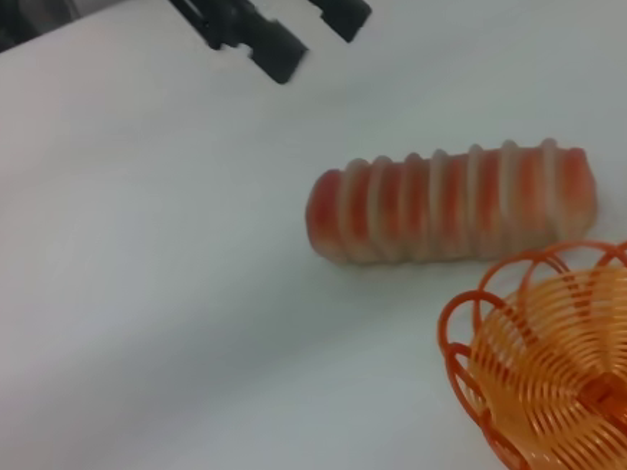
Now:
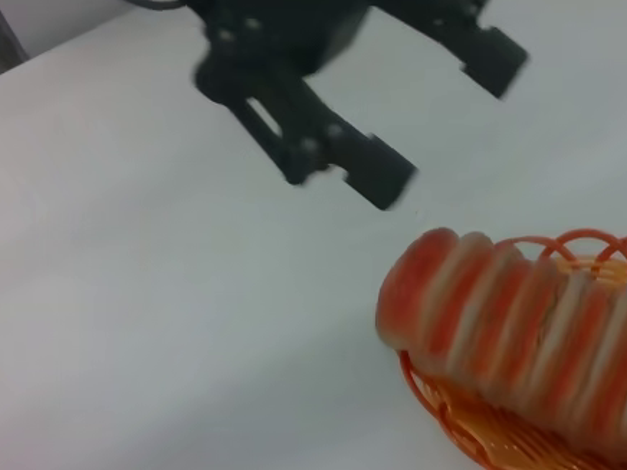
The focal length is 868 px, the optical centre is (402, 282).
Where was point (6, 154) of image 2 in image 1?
[53, 112]
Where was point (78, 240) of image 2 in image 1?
[119, 206]
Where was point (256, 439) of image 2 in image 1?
[287, 426]
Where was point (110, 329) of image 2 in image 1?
[145, 300]
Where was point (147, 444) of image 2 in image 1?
[175, 422]
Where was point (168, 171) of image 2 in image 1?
[214, 142]
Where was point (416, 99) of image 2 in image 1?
[472, 86]
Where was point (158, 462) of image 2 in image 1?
[186, 441]
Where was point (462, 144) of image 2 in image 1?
[517, 136]
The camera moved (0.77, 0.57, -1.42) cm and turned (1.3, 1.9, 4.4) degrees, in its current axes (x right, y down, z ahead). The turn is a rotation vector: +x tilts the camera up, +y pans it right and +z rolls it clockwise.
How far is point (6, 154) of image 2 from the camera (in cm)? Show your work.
Same point in image 1: (53, 112)
Lens distortion: small
Without the rotation = (53, 112) rotated by (-1.3, -1.9, -4.4) degrees = (9, 159)
Shift in y = 159 - 154 = 5 px, too small to triangulate
Estimated depth ~ 70.7 cm
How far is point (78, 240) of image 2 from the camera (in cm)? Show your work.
Same point in image 1: (119, 206)
Lens distortion: small
Without the rotation = (119, 206) rotated by (-1.3, -1.9, -4.4) degrees = (83, 248)
Shift in y = 248 - 240 = 8 px, too small to triangulate
Estimated depth ~ 57.4 cm
